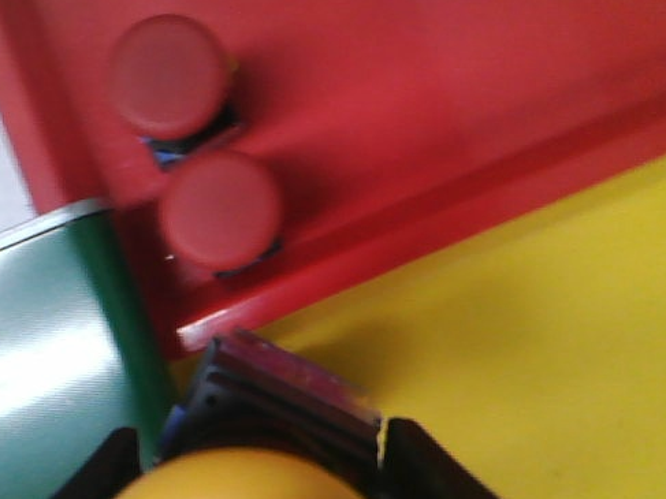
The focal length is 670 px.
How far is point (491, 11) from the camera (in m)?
0.283
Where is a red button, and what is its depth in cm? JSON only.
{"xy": [170, 73], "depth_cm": 21.0}
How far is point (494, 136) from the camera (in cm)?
28.4
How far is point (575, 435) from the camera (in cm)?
28.9
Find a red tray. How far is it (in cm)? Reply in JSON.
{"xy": [419, 114], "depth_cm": 28.4}
